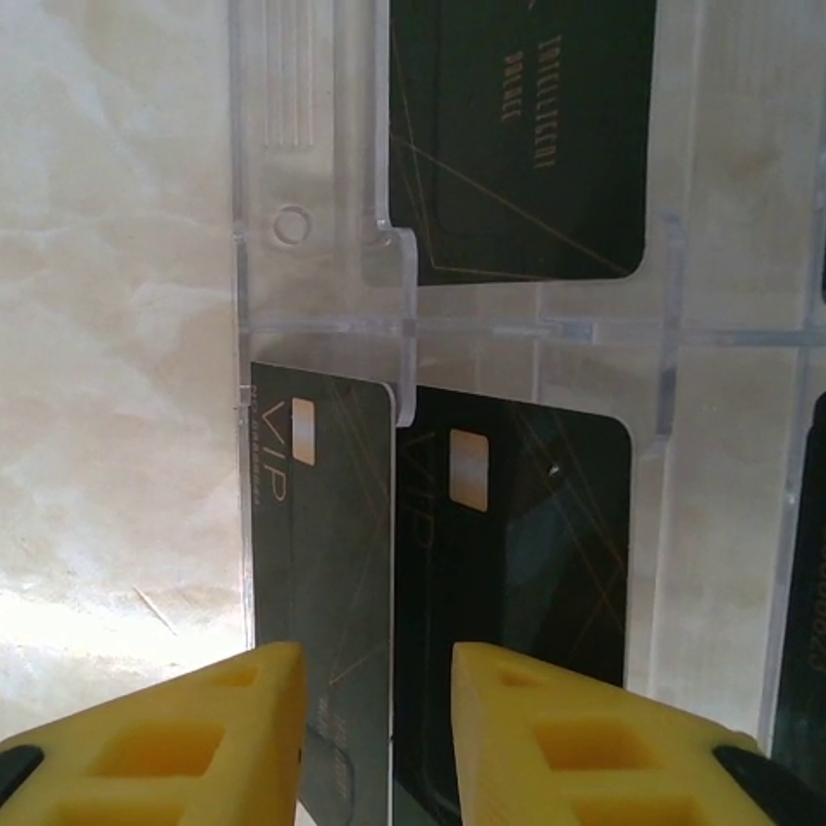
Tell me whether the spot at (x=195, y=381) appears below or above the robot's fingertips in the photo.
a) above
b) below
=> a
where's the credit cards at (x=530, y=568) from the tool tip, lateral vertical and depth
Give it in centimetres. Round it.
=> 2 cm to the right; 2 cm up; 0 cm forward
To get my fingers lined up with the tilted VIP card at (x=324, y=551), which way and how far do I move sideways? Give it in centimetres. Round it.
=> 1 cm to the left
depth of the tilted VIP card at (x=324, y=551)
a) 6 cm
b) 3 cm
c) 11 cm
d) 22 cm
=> c
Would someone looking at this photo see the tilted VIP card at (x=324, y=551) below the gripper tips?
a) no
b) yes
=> a
